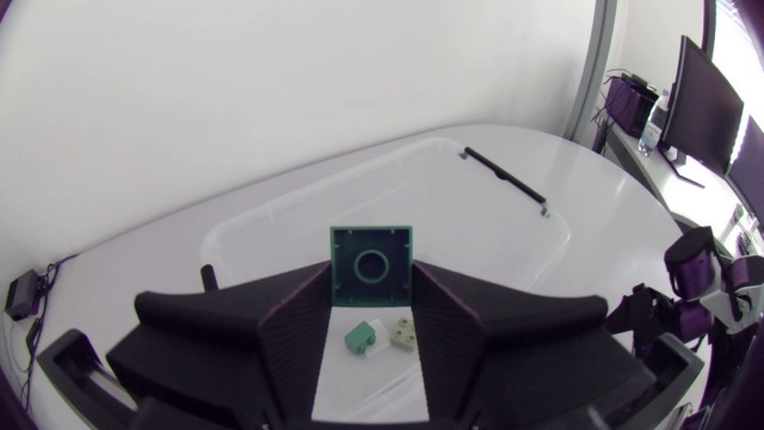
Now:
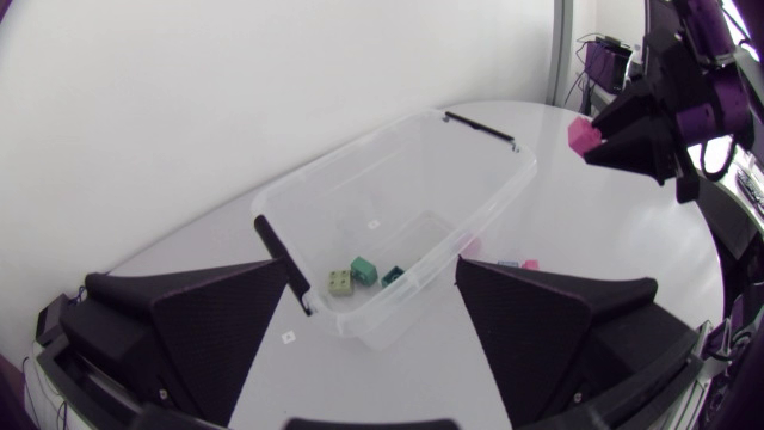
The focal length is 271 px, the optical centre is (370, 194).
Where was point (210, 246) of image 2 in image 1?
[176, 250]
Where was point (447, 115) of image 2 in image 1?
[465, 151]
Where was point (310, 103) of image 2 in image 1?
[306, 102]
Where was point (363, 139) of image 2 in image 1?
[356, 168]
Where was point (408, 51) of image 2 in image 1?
[427, 58]
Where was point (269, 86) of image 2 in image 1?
[260, 77]
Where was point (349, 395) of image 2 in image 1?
out of view
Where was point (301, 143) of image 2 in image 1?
[290, 146]
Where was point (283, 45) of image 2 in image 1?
[283, 32]
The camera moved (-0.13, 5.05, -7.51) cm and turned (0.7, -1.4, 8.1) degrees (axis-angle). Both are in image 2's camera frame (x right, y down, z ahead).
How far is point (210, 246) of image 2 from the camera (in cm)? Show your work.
Match in image 1: (176, 250)
Lens distortion: too large to triangulate
Depth ≈ 47.8 cm
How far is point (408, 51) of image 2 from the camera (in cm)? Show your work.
Match in image 1: (427, 58)
Lens distortion: too large to triangulate
Depth ≈ 62.6 cm
